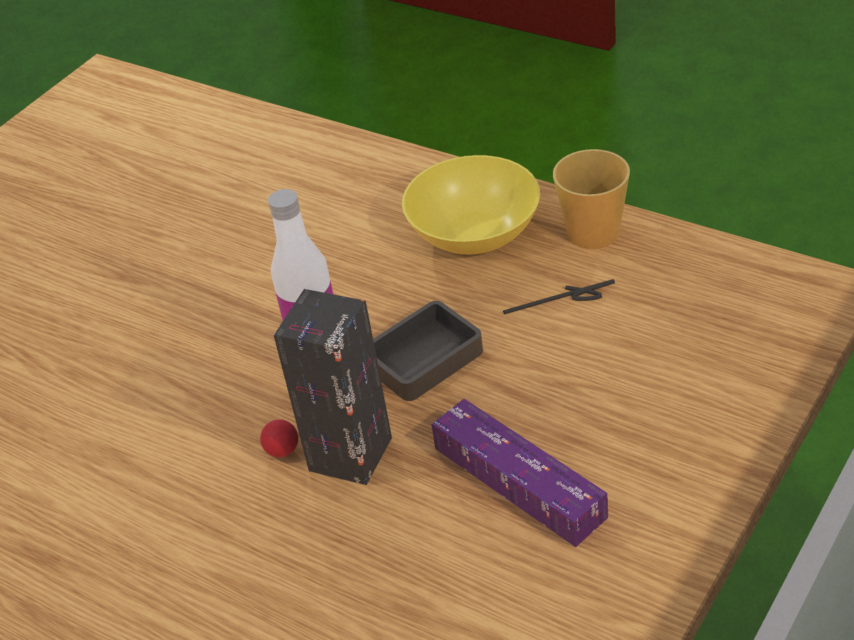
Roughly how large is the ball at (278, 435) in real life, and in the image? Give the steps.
True size ≈ 3.8 cm
Endpoints: (278, 419), (278, 456)
Apparent size = 456 - 419 = 37 px
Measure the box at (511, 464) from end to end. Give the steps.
True size ≈ 19.9 cm
Endpoints: (441, 415), (598, 525)
Apparent size = √((598 - 441)² + (525 - 415)²) = 192 px
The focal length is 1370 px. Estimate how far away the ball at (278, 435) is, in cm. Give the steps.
Depth = focal length · true size / apparent size = 1370 · 3.8 / 37 = 140.7 cm
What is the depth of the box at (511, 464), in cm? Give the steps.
Depth = focal length · true size / apparent size = 1370 · 19.9 / 192 = 142.0 cm
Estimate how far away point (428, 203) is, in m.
1.693
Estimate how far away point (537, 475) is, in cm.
133.6
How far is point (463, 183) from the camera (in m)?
1.710
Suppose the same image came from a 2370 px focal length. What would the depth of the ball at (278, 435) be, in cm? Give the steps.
Depth = focal length · true size / apparent size = 2370 · 3.8 / 37 = 243.4 cm
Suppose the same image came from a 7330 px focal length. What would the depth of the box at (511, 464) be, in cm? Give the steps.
Depth = focal length · true size / apparent size = 7330 · 19.9 / 192 = 759.7 cm
